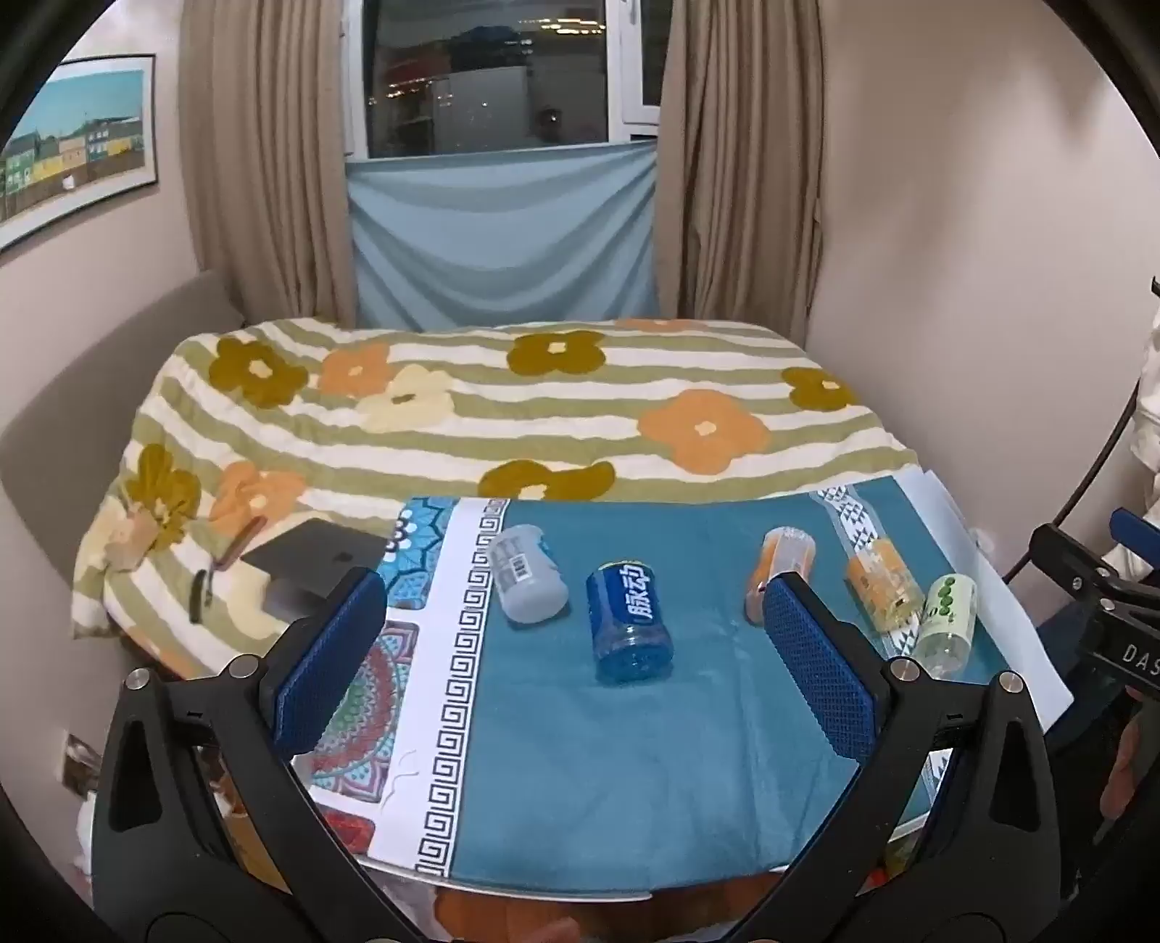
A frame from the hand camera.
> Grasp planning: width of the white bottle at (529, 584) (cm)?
5.5 centimeters.
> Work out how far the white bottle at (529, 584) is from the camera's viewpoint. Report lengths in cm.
36.1 centimeters.
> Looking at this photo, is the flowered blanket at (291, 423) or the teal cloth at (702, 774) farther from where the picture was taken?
The flowered blanket.
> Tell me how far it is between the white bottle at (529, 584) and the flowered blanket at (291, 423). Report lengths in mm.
907 millimeters.
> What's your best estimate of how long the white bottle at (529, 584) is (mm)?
90 millimeters.
